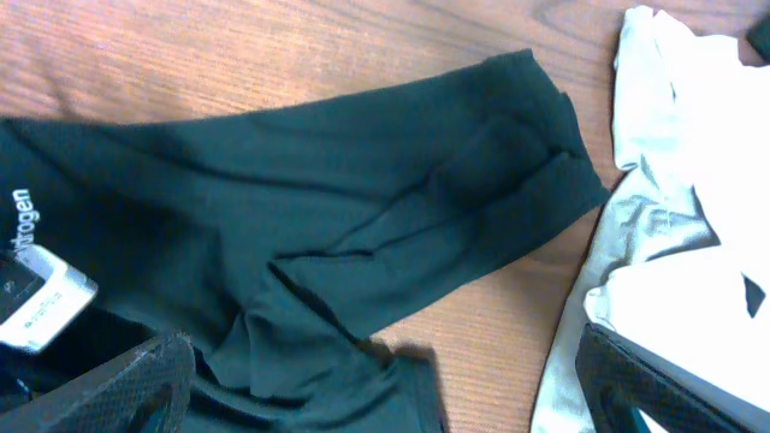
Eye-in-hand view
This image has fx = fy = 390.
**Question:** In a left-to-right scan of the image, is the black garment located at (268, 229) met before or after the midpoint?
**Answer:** before

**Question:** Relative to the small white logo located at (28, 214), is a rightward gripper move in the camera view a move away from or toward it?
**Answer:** away from

